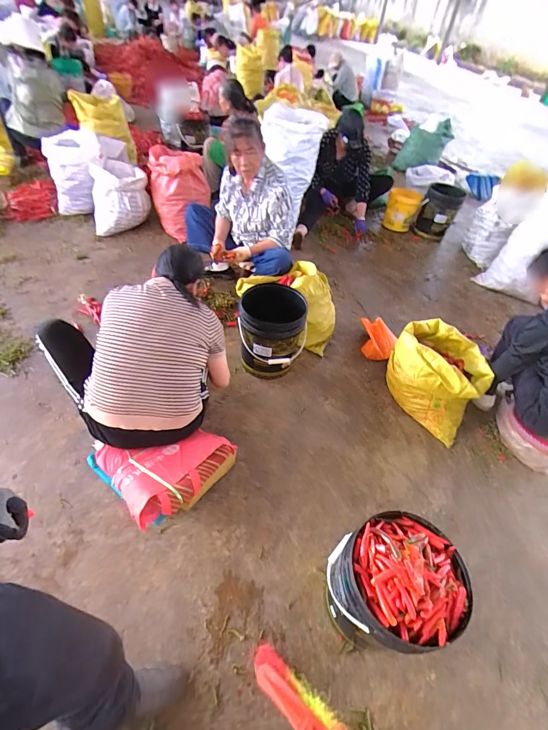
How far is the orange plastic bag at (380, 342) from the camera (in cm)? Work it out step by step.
Endpoints: (378, 317), (378, 361)
Real size ≈ 23.9 cm
Size in the image = 361 - 317 = 44 px
Focal length ≈ 350 px
Depth = focal length × real size / size in the image = 350 × 23.9 / 44 = 190.1 cm
